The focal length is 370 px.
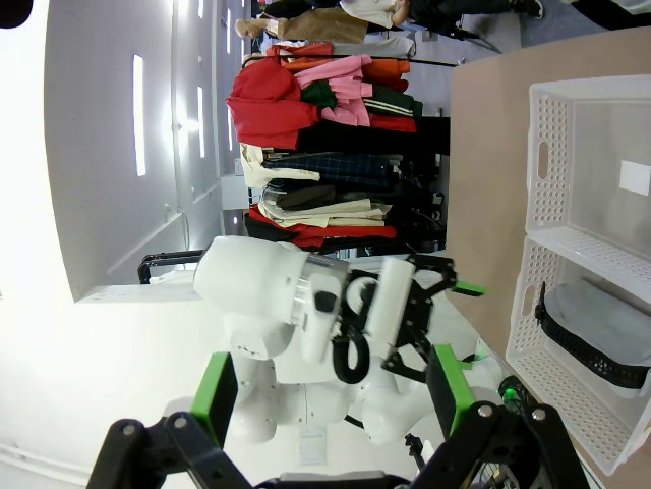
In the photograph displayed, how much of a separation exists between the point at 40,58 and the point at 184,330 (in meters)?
1.714

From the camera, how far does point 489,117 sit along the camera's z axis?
661 millimetres

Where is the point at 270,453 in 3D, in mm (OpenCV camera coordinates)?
(-368, 1326, 2145)

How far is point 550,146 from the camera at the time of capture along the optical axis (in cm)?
43.8

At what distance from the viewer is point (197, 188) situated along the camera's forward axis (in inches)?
174.69

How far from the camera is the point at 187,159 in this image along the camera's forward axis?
4021 millimetres

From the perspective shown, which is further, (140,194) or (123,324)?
(140,194)

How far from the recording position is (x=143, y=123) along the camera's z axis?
2800 millimetres

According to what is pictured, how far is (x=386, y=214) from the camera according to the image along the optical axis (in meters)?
2.032

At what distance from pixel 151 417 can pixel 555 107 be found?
2.467 m

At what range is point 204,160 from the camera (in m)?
4.765

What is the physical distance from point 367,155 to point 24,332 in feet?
7.769

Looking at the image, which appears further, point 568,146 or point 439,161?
point 439,161

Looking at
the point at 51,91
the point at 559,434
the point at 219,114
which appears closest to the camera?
the point at 559,434

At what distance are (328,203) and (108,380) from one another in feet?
5.607

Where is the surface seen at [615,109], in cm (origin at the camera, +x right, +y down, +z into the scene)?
(36.4, -17.7, 33.6)

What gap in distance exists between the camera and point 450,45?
2315 millimetres

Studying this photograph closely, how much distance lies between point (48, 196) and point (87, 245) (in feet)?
1.591

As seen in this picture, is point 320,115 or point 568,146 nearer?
point 568,146

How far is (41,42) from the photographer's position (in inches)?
51.36

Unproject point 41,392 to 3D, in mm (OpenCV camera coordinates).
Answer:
(-2007, 998, 1897)

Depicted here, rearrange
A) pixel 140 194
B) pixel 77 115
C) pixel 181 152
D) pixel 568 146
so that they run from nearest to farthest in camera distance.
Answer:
pixel 568 146 → pixel 77 115 → pixel 140 194 → pixel 181 152

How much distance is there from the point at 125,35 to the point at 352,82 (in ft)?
6.628
